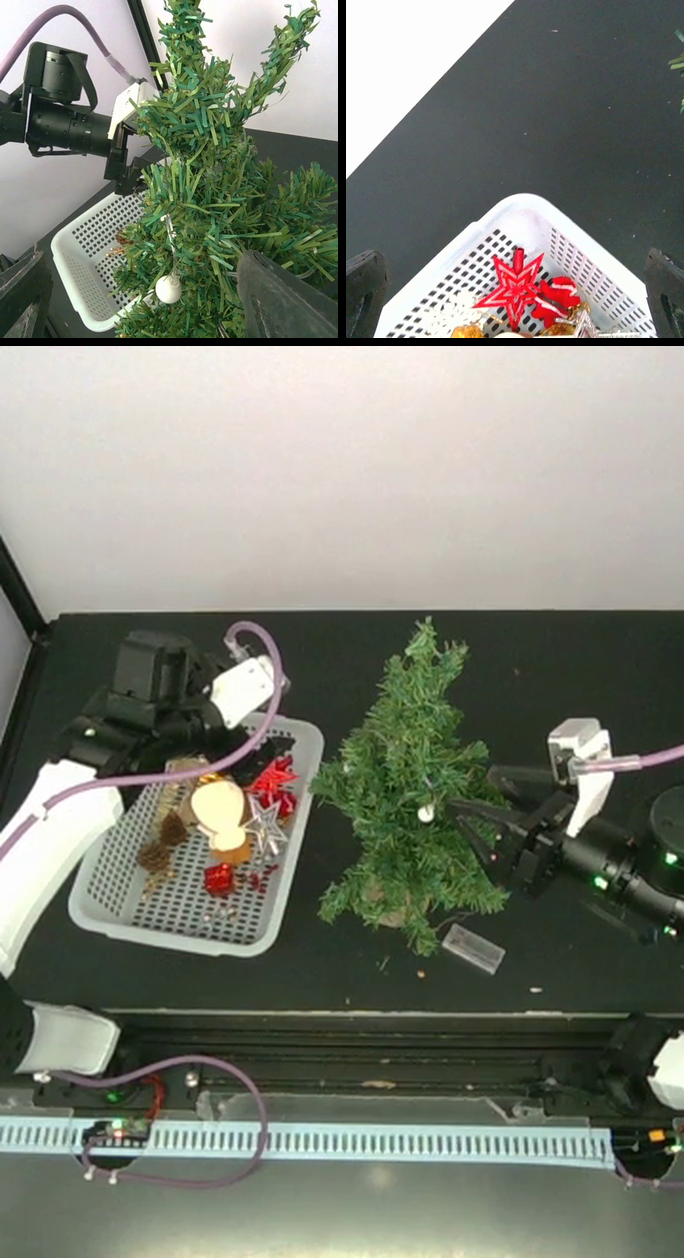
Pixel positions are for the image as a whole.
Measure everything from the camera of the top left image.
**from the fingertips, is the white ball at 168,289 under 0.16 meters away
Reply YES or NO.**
YES.

